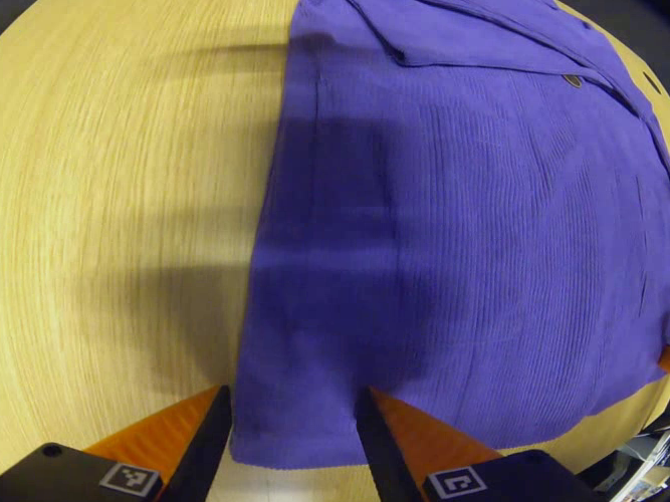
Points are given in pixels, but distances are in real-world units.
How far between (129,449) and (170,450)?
1.4cm

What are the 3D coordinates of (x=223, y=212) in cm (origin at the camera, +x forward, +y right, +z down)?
(14.2, -5.1, -2.1)

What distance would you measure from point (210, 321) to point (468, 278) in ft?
0.416

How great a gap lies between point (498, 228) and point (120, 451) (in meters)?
0.193

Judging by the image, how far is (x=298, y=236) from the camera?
14.4 cm

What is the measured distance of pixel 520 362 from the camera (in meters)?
0.152

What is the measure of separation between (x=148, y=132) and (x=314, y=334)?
14.7 centimetres

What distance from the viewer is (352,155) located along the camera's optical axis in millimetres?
149

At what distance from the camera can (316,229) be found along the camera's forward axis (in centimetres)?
14.4

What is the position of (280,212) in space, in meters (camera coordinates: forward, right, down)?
(0.144, -0.024, -0.020)

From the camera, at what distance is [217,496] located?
138 millimetres

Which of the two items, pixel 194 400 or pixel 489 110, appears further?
pixel 489 110

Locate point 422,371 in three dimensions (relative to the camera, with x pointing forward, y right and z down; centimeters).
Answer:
(14.5, 4.5, 6.7)

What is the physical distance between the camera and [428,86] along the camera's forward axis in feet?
0.503

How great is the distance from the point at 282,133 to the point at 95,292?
13.5 cm

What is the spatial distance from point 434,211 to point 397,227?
21mm

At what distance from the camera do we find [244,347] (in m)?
0.139

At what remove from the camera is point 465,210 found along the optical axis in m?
0.151

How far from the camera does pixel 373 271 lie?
0.145m

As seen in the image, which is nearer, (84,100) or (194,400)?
(194,400)

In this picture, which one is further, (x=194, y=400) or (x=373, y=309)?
(x=373, y=309)
